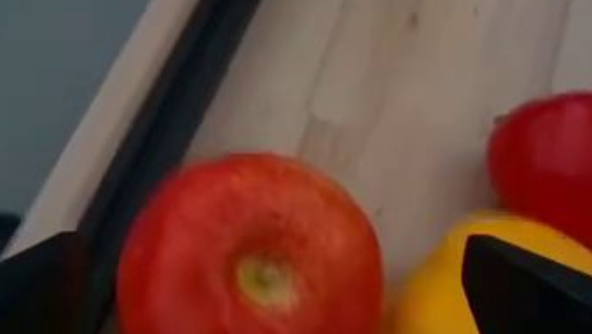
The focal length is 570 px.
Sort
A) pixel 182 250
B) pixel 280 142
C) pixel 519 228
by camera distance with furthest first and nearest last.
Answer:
pixel 280 142
pixel 519 228
pixel 182 250

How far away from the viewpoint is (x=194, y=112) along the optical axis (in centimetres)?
19.1

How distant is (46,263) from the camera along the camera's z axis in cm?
8.4

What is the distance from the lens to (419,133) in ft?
0.736

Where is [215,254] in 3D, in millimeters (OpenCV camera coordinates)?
(-19, 20, 129)

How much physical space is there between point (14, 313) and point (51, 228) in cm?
10.7

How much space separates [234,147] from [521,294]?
0.426 ft

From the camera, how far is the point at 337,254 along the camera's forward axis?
140mm

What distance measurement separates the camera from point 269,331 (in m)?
0.131

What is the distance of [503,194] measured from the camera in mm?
197

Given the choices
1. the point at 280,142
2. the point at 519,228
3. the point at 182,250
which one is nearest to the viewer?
the point at 182,250

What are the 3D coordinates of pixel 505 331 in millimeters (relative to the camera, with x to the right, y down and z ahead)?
(35, 27, 98)

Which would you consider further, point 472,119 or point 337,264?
point 472,119

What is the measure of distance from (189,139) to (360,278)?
8.0 centimetres

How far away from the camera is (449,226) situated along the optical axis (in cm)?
21.4

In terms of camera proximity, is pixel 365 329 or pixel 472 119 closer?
pixel 365 329

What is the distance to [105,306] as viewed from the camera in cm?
17.6

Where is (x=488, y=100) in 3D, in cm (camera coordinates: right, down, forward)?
(7.6, -2.7, 23.6)

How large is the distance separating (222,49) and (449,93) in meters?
0.094

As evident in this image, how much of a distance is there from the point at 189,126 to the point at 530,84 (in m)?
0.143

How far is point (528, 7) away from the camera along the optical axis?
0.256m

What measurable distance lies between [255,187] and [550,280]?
0.225 feet

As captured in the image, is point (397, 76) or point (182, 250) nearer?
point (182, 250)
